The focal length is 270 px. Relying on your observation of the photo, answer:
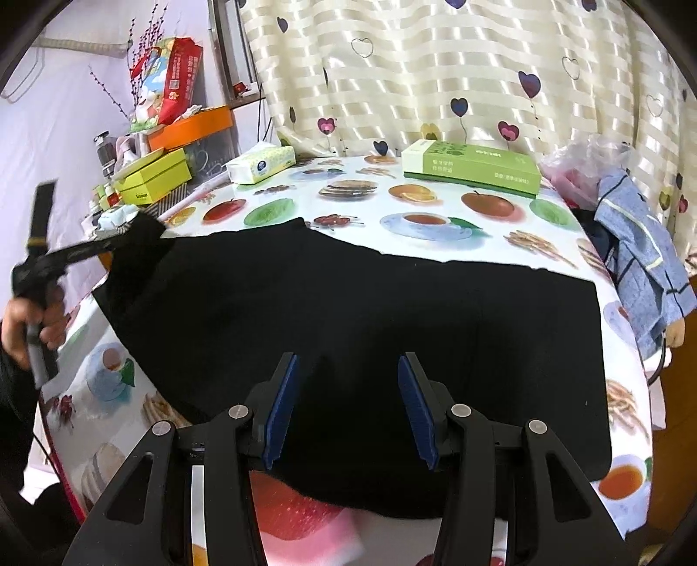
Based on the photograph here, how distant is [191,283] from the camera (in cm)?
25.3

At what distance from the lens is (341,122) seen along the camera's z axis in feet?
1.74

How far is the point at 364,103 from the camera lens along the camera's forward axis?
0.48 m

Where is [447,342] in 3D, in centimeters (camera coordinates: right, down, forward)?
(6.4, 3.2, 16.0)

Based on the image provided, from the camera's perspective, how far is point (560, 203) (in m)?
0.33

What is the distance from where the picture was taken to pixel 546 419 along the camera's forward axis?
10.9 centimetres

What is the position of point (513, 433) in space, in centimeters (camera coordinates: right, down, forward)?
(5.3, 4.5, 6.5)

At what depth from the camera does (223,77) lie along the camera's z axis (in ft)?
1.93

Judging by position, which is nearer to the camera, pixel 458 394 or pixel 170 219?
pixel 458 394

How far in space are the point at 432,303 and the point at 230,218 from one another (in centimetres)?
34.7

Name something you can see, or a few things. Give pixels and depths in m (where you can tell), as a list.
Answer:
- fruit-print tablecloth (436, 222): 0.300 m
- tissue pack (262, 163): 0.505 m
- green box (471, 168): 0.365 m
- blue striped garment (641, 244)

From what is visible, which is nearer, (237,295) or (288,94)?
(237,295)

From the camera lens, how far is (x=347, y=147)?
0.58 meters

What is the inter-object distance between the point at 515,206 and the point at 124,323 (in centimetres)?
53.3

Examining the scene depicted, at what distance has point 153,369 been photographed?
0.18m

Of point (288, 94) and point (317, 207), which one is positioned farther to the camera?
point (288, 94)

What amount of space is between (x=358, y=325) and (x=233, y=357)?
96 millimetres

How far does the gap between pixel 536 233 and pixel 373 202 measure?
227mm
